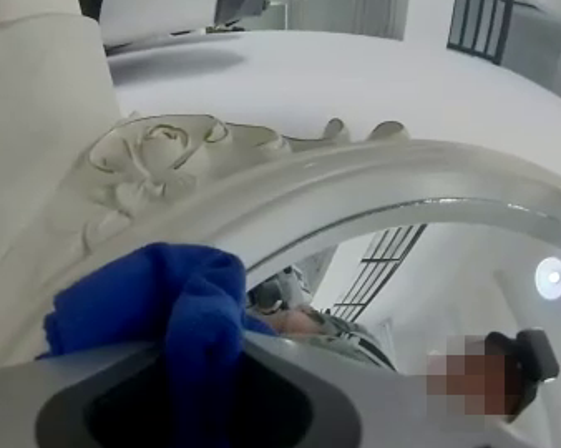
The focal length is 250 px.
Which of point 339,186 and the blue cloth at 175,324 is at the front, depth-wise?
blue cloth at 175,324
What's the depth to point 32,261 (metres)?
0.109
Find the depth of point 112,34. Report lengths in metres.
0.386
